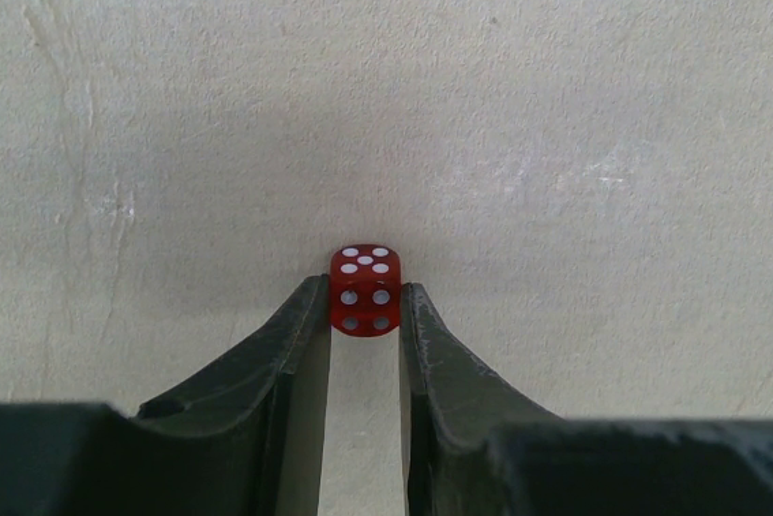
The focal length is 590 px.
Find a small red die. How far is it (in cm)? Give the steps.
Pixel: (366, 264)
Endpoints: (330, 290), (400, 290)
Span in pixels = 400 - 330 = 70 px
Real span ≈ 1.7 cm
Depth = focal length * real span / span in pixels = 590 * 1.7 / 70 = 14.3 cm
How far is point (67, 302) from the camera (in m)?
0.156
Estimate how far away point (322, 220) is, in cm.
15.2
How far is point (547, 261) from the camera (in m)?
0.162
